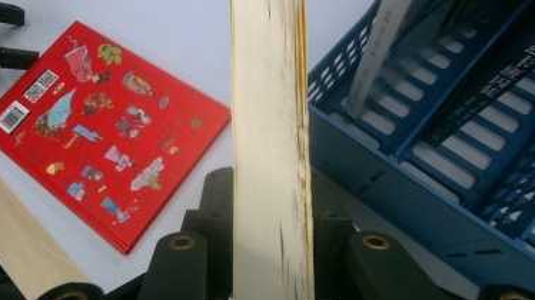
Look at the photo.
Question: Compared to 100 mm, is the book at (99, 123) wider? (Y/N)
Answer: Y

Question: Could you estimate how far the book at (99, 123) is from the camera? (in mm) Roughly is fine.
Answer: 335

